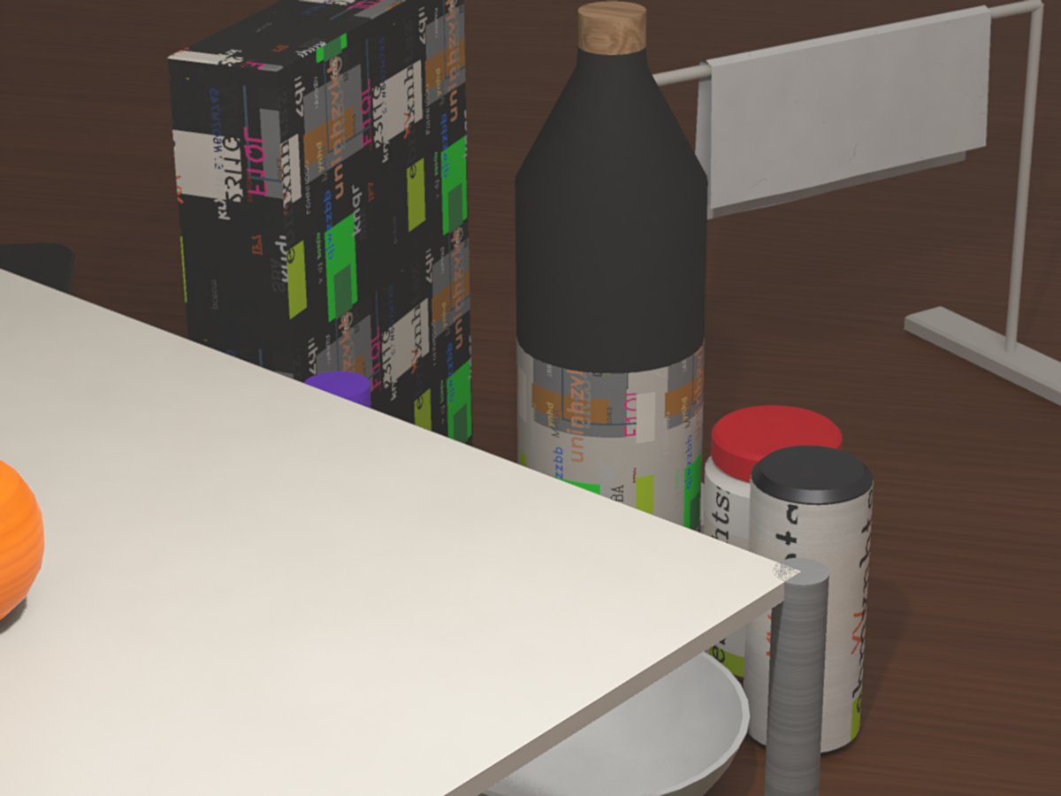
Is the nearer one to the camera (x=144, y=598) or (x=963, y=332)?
(x=144, y=598)

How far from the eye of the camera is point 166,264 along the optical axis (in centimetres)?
163.7

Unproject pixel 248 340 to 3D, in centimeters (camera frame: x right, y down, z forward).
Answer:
(-13.4, -2.7, 113.2)

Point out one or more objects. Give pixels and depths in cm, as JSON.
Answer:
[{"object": "box", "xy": [332, 198], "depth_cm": 113.8}]

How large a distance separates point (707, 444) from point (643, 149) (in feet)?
1.152

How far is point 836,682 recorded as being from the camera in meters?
1.052

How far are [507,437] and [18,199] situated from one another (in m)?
0.555

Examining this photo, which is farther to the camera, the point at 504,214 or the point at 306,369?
the point at 504,214

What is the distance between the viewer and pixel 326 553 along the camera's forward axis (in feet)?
2.516

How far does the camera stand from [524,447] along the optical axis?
3.679 ft

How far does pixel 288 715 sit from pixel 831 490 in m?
0.394

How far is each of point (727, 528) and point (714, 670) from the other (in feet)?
0.239

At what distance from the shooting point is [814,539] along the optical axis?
102.0 centimetres

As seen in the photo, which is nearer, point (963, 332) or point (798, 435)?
point (798, 435)

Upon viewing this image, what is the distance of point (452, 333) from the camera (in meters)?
1.295

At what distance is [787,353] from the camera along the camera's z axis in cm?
148.8

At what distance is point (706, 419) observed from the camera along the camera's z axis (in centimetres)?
139.9

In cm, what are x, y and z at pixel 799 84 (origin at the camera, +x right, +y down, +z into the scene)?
(14.5, -16.9, 128.4)
